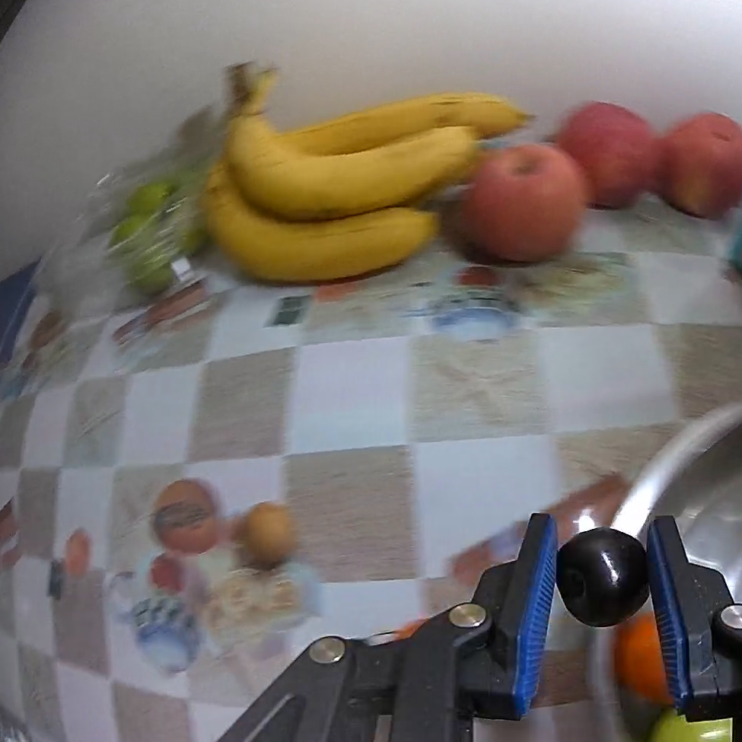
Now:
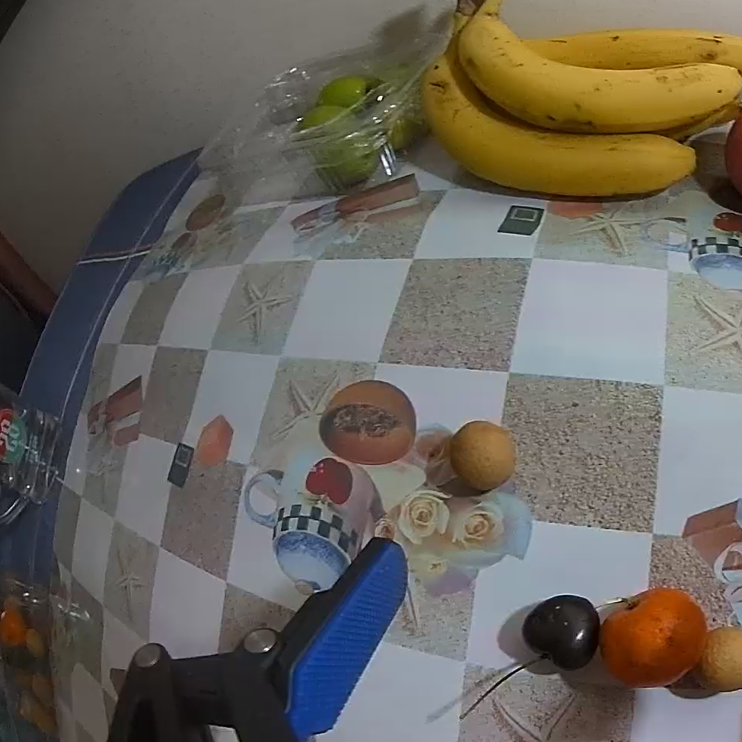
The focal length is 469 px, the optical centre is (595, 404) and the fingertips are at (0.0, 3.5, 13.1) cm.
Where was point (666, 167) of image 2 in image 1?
[406, 237]
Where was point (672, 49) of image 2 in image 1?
[409, 120]
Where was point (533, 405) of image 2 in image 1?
[309, 480]
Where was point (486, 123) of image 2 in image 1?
[254, 223]
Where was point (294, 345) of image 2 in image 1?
[123, 455]
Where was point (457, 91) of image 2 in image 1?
[230, 195]
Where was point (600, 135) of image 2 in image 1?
[349, 218]
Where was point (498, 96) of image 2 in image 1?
[261, 196]
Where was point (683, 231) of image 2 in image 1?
[425, 295]
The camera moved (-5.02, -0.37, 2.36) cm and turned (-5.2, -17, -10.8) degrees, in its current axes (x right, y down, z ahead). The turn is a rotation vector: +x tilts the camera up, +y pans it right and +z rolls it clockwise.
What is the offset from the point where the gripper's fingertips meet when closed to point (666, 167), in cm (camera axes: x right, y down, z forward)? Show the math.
Same point in image 1: (406, 237)
Lens distortion: too large to triangulate
Depth by eye: about 22.3 cm
Right of the camera: about 3.7 cm
Down from the camera: about -12.5 cm
Offset = (right, down, depth) - fingertips = (3.7, -12.5, 22.3) - (0.0, 3.5, 13.1) = (3.7, -16.0, 9.2) cm
Between the fingers? no
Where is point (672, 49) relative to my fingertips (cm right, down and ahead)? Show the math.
Same point in image 1: (409, 120)
Lens distortion: too large to triangulate
Depth by eye: about 21.2 cm
Right of the camera: about 4.4 cm
Down from the camera: about -20.6 cm
Offset = (right, down, depth) - fingertips = (4.4, -20.6, 21.2) - (0.0, 3.5, 13.1) = (4.4, -24.1, 8.1) cm
Between the fingers? no
